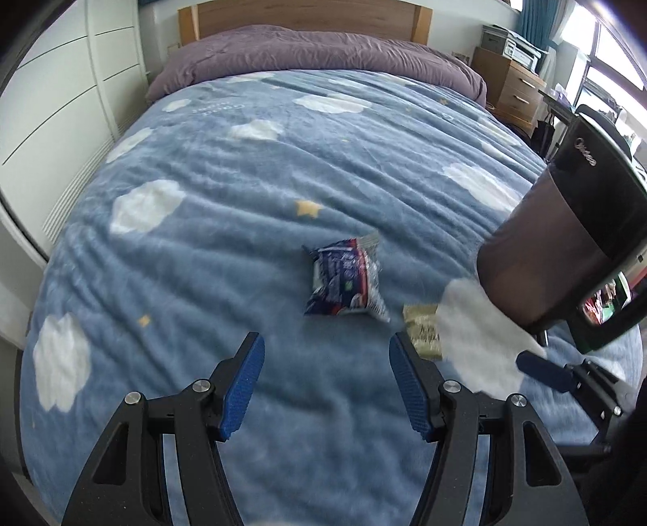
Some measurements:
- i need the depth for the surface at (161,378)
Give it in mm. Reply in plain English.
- Roughly 181 millimetres from the viewpoint.
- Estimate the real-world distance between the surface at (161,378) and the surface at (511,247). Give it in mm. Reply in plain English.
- They're about 378 millimetres apart.
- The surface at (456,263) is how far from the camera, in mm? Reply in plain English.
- 262 millimetres.
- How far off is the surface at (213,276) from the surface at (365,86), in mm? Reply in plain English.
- About 739 millimetres apart.
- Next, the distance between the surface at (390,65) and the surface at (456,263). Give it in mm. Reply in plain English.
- 985 millimetres
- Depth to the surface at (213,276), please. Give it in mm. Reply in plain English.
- Its depth is about 236 millimetres.
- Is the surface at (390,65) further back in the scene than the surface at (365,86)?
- Yes.
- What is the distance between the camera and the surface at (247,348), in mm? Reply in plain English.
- It's roughly 100 millimetres from the lens.
